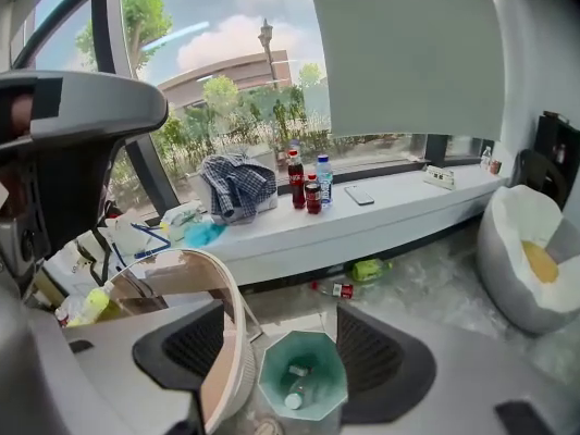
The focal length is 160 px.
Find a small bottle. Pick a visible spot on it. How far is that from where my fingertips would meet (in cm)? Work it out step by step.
Where the fingertips would meet: pixel (266, 298), depth ≈ 10.7 cm
Small bottle: pixel (296, 175), depth ≈ 59.7 cm
Ahead = object depth - fingertip depth = 59.7 - 10.7 = 49.0 cm
Right of the fingertips ≈ 8.2 cm
Down from the fingertips ≈ -22.7 cm
Straight-line distance = sqrt(ahead^2 + right^2 + down^2) = sqrt(49.0^2 + 8.2^2 + (-22.7)^2) = 54.6 cm
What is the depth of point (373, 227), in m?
0.622
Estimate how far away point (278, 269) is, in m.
0.678
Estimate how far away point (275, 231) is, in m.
0.589
